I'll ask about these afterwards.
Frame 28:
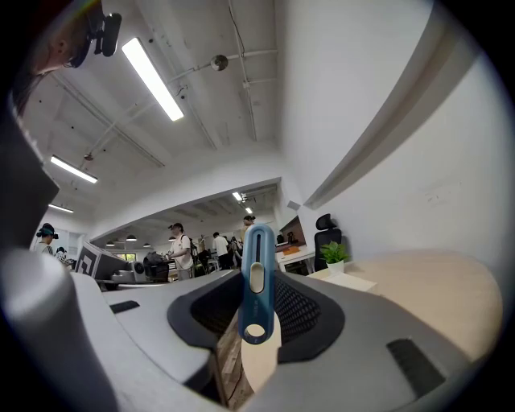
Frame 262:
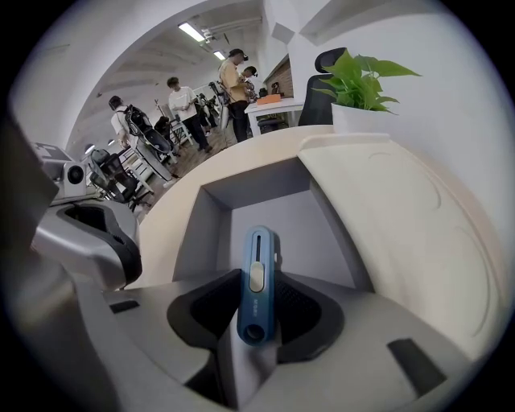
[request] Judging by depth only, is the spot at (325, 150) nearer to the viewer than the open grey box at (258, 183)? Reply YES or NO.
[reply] YES
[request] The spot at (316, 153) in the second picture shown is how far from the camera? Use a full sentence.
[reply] From where the picture was taken, the spot at (316, 153) in the second picture shown is about 0.11 metres away.
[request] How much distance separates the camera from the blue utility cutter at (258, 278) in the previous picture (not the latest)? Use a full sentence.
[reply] The picture puts the blue utility cutter at (258, 278) in the previous picture (not the latest) at a depth of 0.10 metres.
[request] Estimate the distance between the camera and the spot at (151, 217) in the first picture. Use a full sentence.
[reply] From where the picture was taken, the spot at (151, 217) in the first picture is about 2.49 metres away.
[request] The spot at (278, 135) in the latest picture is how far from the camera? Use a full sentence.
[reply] The spot at (278, 135) in the latest picture lies at roughly 0.37 metres from the camera.
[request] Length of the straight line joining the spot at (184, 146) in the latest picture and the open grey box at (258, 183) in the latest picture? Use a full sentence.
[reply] The segment joining the spot at (184, 146) in the latest picture and the open grey box at (258, 183) in the latest picture has a length of 4.90 metres.
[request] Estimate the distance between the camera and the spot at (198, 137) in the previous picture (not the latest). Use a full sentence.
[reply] In camera coordinates, the spot at (198, 137) in the previous picture (not the latest) has a depth of 2.23 metres.
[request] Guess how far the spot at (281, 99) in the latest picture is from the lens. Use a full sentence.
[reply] The z-distance from the camera to the spot at (281, 99) in the latest picture is 1.24 metres.
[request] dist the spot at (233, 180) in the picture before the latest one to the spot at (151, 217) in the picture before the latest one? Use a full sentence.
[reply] The spot at (233, 180) in the picture before the latest one and the spot at (151, 217) in the picture before the latest one sit about 2.39 metres from each other.
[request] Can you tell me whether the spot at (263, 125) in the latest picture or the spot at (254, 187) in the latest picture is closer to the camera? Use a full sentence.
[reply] Comparing how far the spot at (263, 125) in the latest picture and the spot at (254, 187) in the latest picture are from the camera, the nearer is the spot at (254, 187) in the latest picture.
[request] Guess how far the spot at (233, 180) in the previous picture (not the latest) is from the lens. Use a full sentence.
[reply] Seen from the camera, the spot at (233, 180) in the previous picture (not the latest) lies at a depth of 2.30 metres.
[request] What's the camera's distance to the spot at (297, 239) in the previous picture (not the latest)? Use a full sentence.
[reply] The spot at (297, 239) in the previous picture (not the latest) is at a depth of 3.90 metres.
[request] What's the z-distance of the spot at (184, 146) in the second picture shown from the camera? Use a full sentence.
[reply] The spot at (184, 146) in the second picture shown sits 3.66 metres from the camera.
